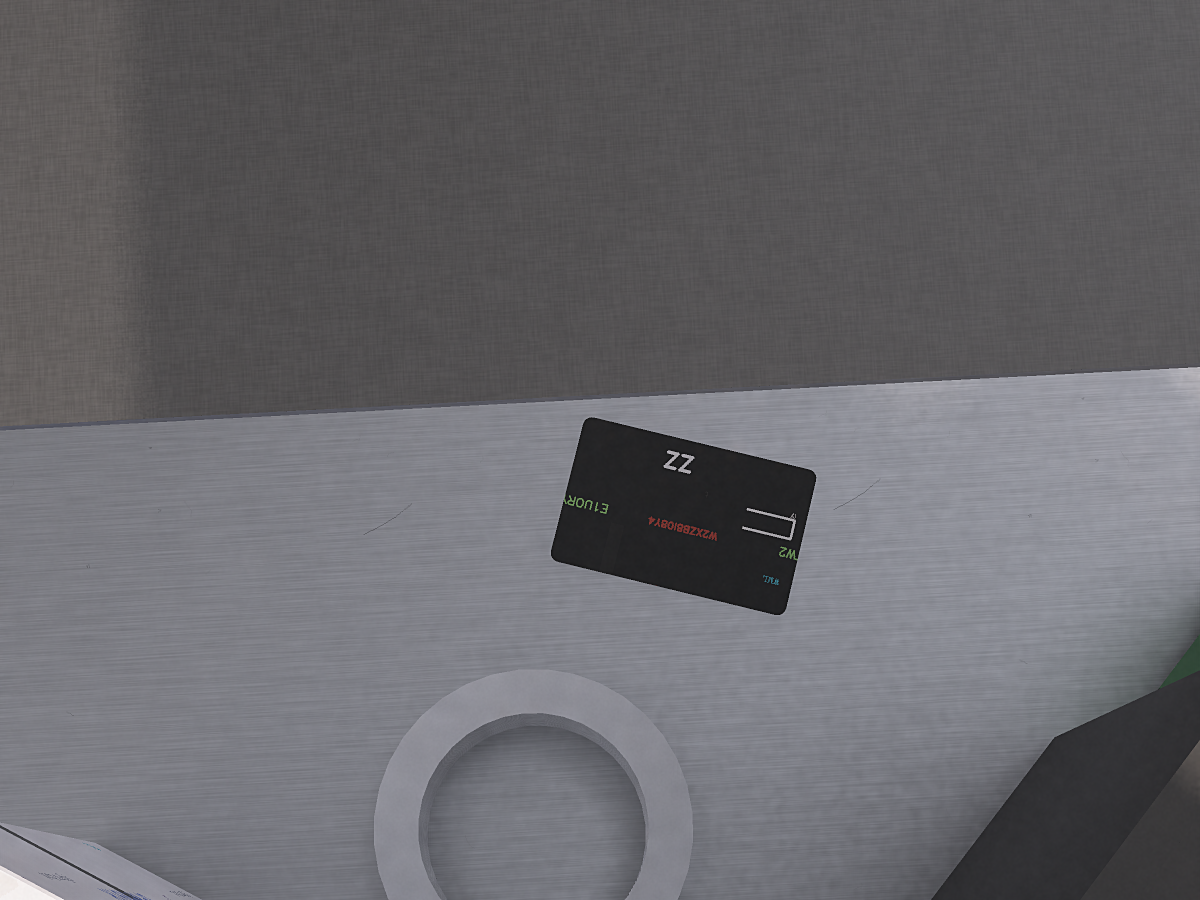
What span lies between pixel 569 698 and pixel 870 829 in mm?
122

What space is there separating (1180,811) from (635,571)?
0.330m

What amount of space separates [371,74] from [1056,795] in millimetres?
1222

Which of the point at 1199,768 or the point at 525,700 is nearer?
the point at 1199,768

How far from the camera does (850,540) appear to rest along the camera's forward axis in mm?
881

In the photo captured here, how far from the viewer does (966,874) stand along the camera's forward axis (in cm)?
81.4

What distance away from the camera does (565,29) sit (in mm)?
1871

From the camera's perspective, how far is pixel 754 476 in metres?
0.885

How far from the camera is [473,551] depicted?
88.0 centimetres

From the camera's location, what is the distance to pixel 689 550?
880 mm

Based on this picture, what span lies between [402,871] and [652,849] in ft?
0.270

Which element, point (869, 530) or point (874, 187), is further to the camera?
point (874, 187)

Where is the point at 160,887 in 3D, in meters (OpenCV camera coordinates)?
(-0.143, 0.143, 0.805)

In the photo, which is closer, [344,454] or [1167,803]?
[1167,803]

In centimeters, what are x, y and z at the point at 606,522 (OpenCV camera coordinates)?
(0.2, 2.6, 88.2)

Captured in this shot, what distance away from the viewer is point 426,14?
187.3 cm

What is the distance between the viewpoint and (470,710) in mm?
821
